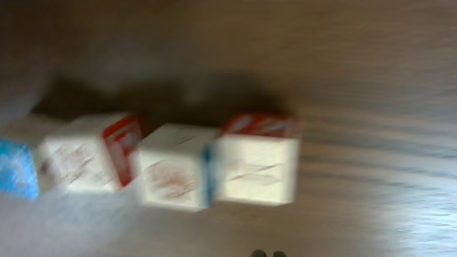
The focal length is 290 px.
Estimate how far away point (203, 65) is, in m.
0.135
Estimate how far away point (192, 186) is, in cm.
12.7
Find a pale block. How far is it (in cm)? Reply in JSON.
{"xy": [172, 158], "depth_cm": 12.3}
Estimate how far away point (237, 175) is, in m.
0.122
